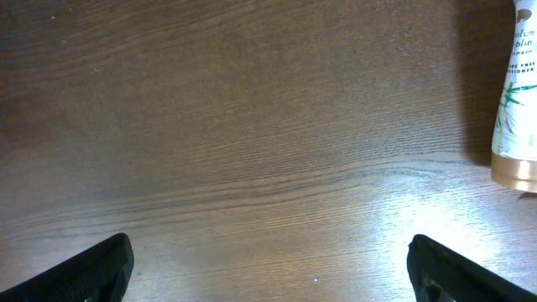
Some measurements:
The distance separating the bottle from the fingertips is 21.7 cm.
